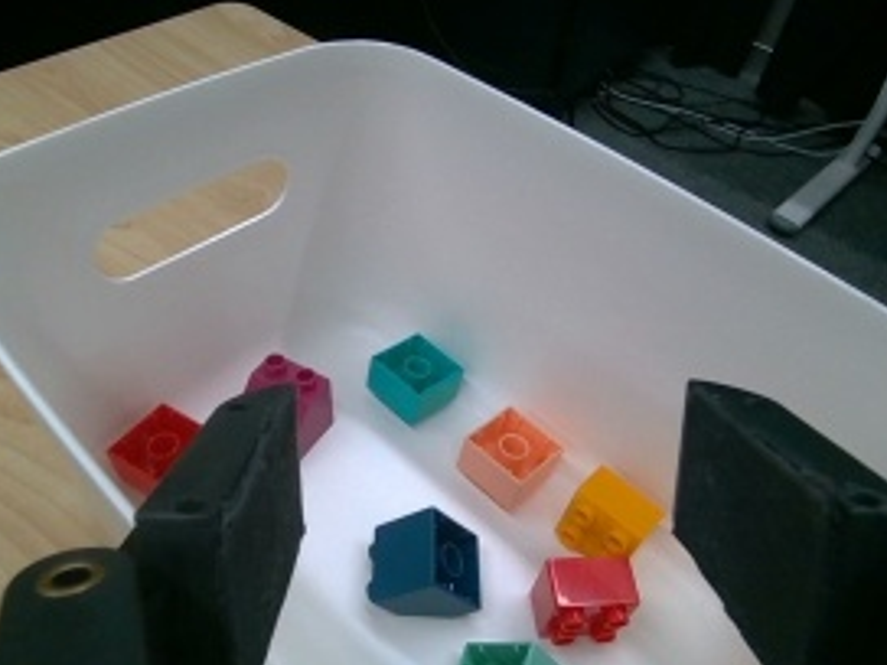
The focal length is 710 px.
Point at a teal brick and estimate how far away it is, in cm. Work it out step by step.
Location: (419, 376)
Edges: (383, 350), (444, 404)
Apparent size = √((444 - 383)² + (404 - 350)²) = 81 px
Actual size ≈ 3.7 cm
Depth = focal length × actual size / apparent size = 710 × 3.7 / 81 = 32.4 cm
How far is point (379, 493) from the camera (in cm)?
30.6
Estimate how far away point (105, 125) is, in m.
0.22
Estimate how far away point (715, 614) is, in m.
0.28
